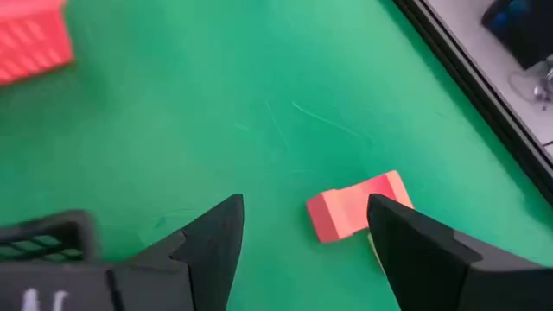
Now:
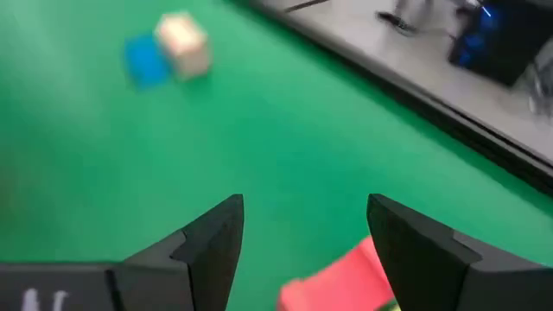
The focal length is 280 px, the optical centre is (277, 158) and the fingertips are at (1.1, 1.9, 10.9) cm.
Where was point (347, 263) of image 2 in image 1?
[374, 184]
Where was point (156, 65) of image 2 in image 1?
out of view
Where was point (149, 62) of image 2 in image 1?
out of view
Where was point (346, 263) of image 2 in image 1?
[373, 184]
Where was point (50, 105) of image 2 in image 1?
out of view
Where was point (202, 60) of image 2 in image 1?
out of view
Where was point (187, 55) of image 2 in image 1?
out of view
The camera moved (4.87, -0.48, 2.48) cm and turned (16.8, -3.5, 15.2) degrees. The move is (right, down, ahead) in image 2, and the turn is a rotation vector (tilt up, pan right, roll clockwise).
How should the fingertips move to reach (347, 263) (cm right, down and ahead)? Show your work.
Match in image 1: (374, 184)
Lens distortion: small
Without the rotation = (374, 184) rotated by (-16.8, 3.5, -15.2) degrees = (415, 240)
Disparity in x = 415 - 347 = 68 px
Pixels from centre = 415 - 277 = 138 px
Depth = (focal length * move right - pixels from centre * move ahead) / disparity = (280 * 4.87 - 138 * 2.48) / 68 = (1363.6 - 342.24) / 68 = 1021.36 / 68 = 15.0 cm
Right of the camera = (x - centre x) * depth / focal length = (347 - 277) * 15.0 / 280 = 3.8 cm
Down from the camera = (y - centre y) * depth / focal length = (263 - 158) * 15.0 / 280 = 5.6 cm
From the fingertips = (right, down, depth) - fingertips = (3.8, 5.6, 15.0) - (1.1, 1.9, 10.9) = (2.7, 3.7, 4.1) cm
If I closed now, would that point be between the fingertips? no
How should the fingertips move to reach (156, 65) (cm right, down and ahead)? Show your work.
Match in image 1: out of view, so can't triangulate
Depth by eye: about 27.0 cm
Right of the camera = (x - centre x) * depth / focal length = (156 - 277) * 27.0 / 280 = -11.7 cm
Down from the camera = (y - centre y) * depth / focal length = (65 - 158) * 27.0 / 280 = -9.0 cm
From the fingertips = (right, down, depth) - fingertips = (-11.7, -9.0, 27.0) - (1.1, 1.9, 10.9) = (-12.8, -10.9, 16.1) cm
If I closed now, would that point be between the fingertips? no
